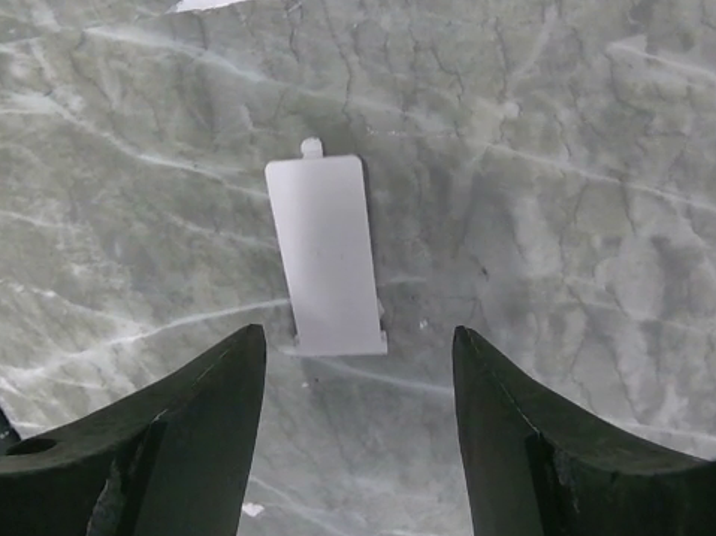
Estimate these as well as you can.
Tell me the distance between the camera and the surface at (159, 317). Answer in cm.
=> Approximately 17.6 centimeters.
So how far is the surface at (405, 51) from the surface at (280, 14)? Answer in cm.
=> Approximately 2.8 centimeters.
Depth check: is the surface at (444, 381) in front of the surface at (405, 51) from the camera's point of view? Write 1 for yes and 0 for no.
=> 0
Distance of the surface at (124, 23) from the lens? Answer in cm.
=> Approximately 13.2 centimeters.
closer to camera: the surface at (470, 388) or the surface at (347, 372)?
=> The surface at (470, 388).
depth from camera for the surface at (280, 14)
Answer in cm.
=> Approximately 12.8 centimeters.
